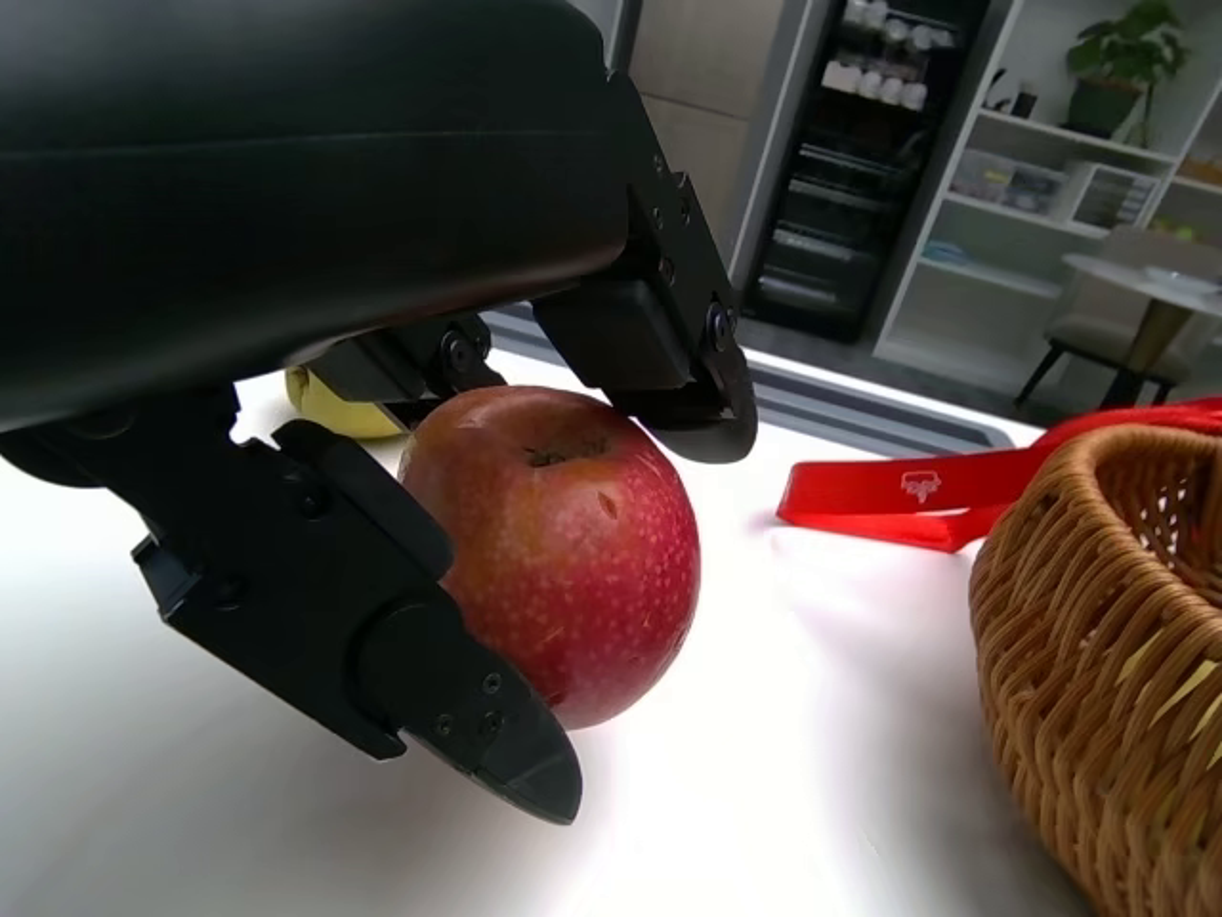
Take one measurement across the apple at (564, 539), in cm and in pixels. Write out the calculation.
Real size ~ 6.5 cm
Endpoints: (437, 409), (676, 653)
Size in the image = sqrt((676 - 437)**2 + (653 - 409)**2) = 342 px
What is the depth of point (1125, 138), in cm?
331.2
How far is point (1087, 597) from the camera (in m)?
0.157
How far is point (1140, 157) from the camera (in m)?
3.327
